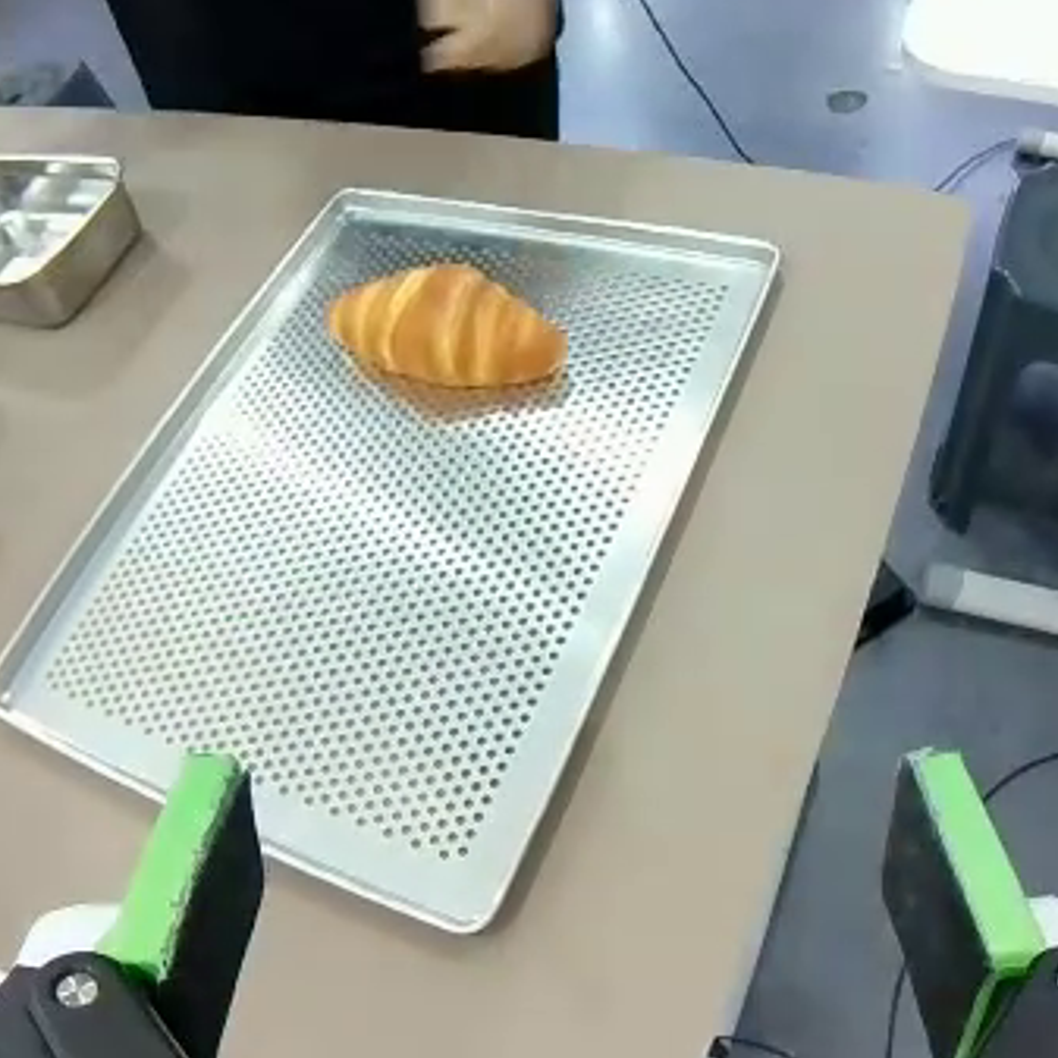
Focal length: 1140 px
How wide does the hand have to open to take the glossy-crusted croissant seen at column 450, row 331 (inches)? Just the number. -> 2.8
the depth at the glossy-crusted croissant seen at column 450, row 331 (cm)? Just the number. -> 59.2
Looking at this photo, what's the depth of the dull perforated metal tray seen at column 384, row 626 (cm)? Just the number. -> 53.3
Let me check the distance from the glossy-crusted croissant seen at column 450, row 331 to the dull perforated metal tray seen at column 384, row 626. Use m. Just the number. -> 0.160
